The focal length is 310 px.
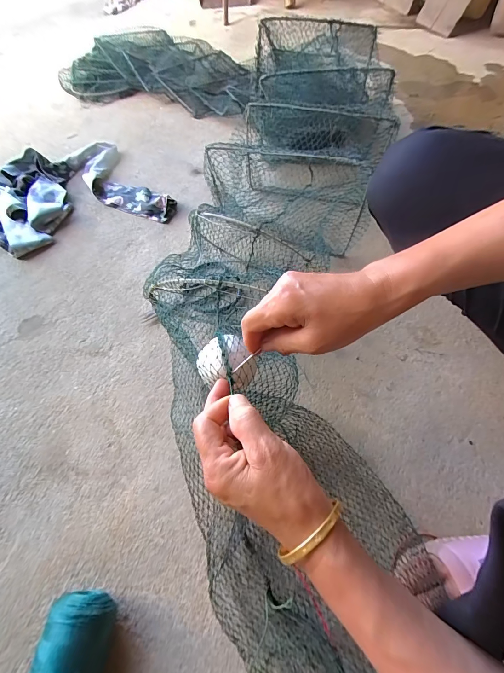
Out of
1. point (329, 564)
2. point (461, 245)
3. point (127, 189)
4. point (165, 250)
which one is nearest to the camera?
point (329, 564)

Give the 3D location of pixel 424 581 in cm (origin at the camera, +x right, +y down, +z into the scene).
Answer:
(18.2, 25.9, 33.1)

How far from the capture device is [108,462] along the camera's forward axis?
0.440 m

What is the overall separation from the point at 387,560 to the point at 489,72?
146.1cm

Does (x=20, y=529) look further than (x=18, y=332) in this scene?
No

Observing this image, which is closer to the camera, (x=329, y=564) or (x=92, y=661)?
(x=329, y=564)

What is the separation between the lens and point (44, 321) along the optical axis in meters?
0.564

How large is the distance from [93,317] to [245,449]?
0.464 meters

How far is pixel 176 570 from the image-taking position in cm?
37.4

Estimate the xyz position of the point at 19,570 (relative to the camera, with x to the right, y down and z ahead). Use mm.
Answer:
(-283, 284, 381)

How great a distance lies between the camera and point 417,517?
0.392 metres

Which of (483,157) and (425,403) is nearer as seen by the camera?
(483,157)

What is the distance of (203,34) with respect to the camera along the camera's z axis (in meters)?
1.274

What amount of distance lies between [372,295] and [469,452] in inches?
13.66

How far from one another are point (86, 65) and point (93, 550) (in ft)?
4.213

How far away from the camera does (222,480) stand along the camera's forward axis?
21.2 centimetres

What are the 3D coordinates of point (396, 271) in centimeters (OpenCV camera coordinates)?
(11.1, -5.0, 24.1)

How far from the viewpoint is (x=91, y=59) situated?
3.167ft

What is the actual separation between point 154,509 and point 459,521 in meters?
0.387

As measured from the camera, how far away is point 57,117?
92.6 centimetres

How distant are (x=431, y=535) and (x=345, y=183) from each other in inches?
18.79

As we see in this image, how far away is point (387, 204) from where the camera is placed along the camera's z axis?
0.355 meters

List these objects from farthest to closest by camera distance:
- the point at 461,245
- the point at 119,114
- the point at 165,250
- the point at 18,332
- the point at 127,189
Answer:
the point at 119,114
the point at 127,189
the point at 165,250
the point at 18,332
the point at 461,245
